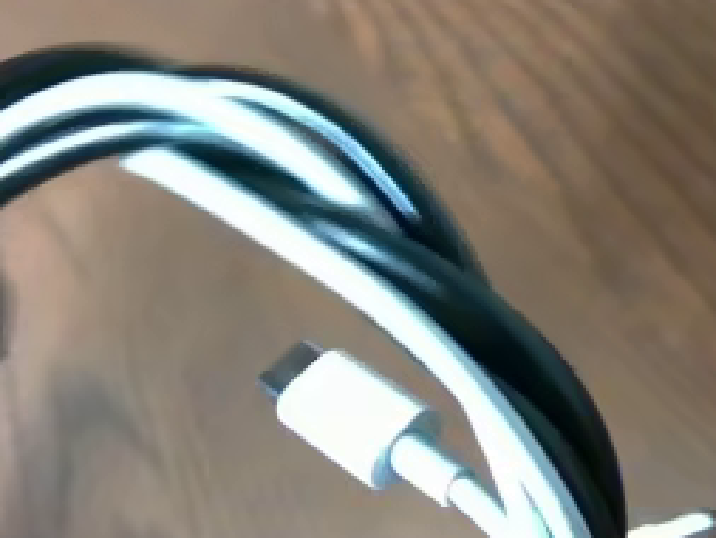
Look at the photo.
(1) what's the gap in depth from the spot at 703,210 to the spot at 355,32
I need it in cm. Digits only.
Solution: 17.0
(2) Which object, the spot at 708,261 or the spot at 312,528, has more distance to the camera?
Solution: spot at 312,528
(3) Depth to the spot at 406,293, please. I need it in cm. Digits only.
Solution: 9.2
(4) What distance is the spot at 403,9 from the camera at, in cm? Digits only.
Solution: 42.1
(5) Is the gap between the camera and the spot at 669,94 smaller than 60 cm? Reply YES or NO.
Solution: YES
